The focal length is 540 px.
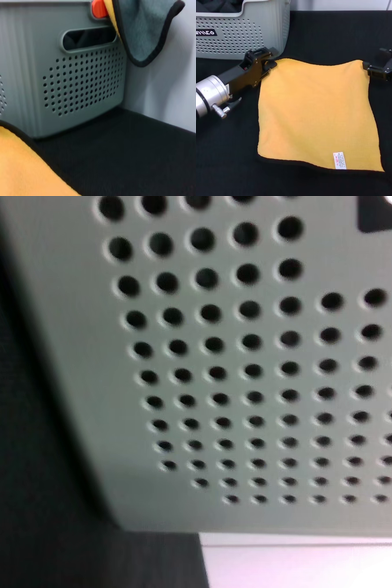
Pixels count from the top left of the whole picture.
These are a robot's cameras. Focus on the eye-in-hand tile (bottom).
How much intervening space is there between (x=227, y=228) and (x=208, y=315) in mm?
25

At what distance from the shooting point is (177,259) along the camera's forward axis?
0.432 feet

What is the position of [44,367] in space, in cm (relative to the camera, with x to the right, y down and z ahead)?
(-4.6, -0.7, 15.9)

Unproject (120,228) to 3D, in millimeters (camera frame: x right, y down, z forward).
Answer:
(-18, -39, 128)

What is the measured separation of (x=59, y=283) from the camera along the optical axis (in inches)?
5.43

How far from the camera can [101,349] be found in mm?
151

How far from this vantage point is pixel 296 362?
0.489 feet

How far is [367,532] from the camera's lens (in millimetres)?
197

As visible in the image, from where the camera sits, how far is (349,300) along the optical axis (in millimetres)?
136

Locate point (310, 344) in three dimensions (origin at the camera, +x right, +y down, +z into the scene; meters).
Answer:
(0.030, -0.013, 0.145)

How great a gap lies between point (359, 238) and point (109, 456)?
0.10 metres

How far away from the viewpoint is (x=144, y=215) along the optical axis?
0.12 m

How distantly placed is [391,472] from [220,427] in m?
0.06

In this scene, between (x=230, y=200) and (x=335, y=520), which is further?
(x=335, y=520)

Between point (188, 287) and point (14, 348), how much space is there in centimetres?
5.8

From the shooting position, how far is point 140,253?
0.431 feet

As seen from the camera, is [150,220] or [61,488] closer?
[150,220]

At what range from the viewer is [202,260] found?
0.431ft

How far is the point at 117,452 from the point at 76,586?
5.7 cm

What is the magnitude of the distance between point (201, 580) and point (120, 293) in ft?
1.37
